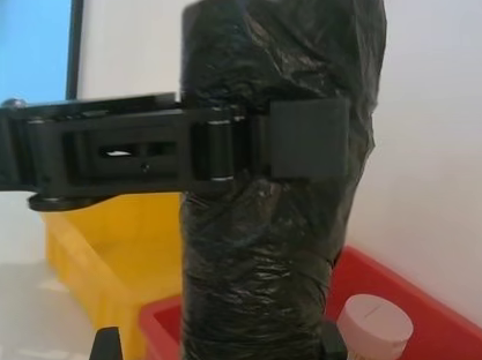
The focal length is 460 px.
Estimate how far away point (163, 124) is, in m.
0.102
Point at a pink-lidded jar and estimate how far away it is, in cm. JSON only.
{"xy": [375, 328], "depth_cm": 30.9}
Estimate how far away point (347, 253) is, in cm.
42.3
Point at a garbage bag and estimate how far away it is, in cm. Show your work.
Position in the image: (261, 241)
Endpoints: (182, 207), (349, 211)
Size in the image = sqrt((349 - 182)**2 + (211 - 207)**2) = 167 px
Real size ~ 4.7 cm
Distance from the camera = focal length * real size / size in the image = 460 * 4.7 / 167 = 12.9 cm
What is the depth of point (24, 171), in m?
0.133
